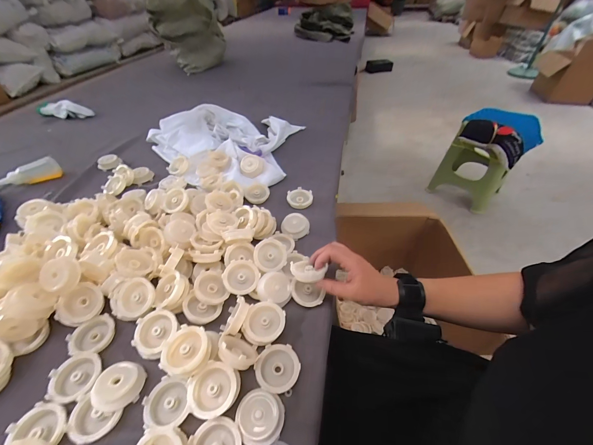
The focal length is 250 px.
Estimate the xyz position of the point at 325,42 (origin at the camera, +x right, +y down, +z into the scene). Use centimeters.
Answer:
(20.3, -127.5, 180.0)

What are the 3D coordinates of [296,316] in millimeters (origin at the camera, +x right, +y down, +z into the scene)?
(0, 141, 382)

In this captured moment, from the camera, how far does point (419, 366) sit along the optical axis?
15.90 inches

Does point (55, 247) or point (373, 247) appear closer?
point (55, 247)

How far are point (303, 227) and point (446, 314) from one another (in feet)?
0.85

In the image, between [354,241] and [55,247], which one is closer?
[55,247]

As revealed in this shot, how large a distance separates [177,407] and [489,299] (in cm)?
40.8

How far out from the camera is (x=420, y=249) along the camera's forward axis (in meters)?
1.08

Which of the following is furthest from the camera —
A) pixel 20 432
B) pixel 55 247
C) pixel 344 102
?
pixel 344 102

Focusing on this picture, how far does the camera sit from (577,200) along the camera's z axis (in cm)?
146.1

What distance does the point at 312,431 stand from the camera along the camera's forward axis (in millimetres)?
287

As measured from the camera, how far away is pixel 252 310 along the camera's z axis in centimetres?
35.5

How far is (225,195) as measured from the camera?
0.51 metres

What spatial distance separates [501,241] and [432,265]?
54.8 centimetres

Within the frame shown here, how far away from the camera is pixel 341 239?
1061 millimetres

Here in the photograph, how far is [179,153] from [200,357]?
0.55m

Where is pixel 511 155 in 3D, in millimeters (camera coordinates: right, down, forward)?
(1051, -327, 1244)

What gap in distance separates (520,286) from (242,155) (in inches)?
22.14

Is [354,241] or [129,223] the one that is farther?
[354,241]

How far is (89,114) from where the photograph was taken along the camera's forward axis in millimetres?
934

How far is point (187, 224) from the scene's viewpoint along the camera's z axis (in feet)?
1.49

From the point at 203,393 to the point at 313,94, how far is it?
117.8 cm

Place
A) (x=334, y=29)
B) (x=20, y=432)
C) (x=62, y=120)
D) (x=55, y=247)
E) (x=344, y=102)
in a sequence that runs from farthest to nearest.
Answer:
1. (x=334, y=29)
2. (x=344, y=102)
3. (x=62, y=120)
4. (x=55, y=247)
5. (x=20, y=432)
